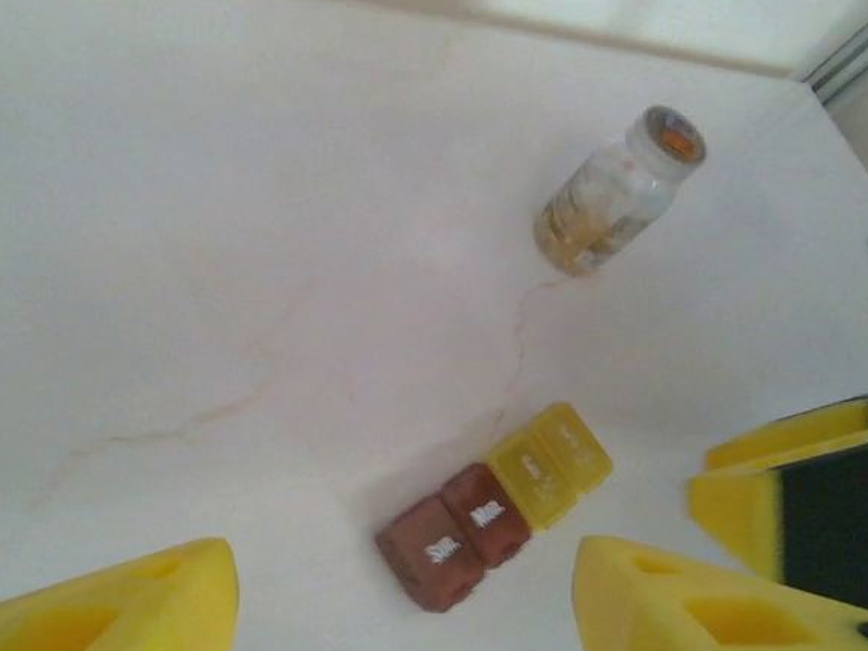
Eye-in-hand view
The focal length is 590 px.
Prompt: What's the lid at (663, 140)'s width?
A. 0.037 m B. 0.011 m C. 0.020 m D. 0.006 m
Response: A. 0.037 m

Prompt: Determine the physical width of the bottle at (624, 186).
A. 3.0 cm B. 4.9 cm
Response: B. 4.9 cm

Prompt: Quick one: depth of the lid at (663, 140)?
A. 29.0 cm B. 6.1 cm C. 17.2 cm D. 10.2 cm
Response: A. 29.0 cm

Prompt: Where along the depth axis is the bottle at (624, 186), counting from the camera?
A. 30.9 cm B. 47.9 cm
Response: A. 30.9 cm

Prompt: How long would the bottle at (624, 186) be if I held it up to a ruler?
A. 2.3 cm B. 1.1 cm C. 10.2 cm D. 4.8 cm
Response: C. 10.2 cm

